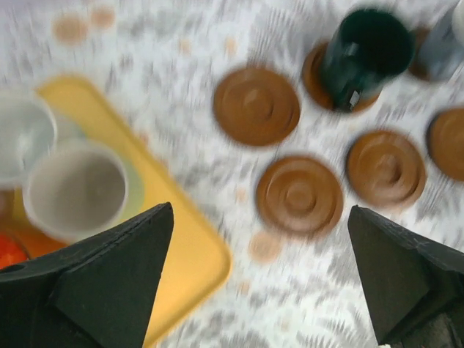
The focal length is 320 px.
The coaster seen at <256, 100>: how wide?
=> Approx. 107 millimeters.
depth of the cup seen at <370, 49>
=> Approx. 399 millimeters.
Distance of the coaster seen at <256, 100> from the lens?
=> Approx. 396 millimeters.
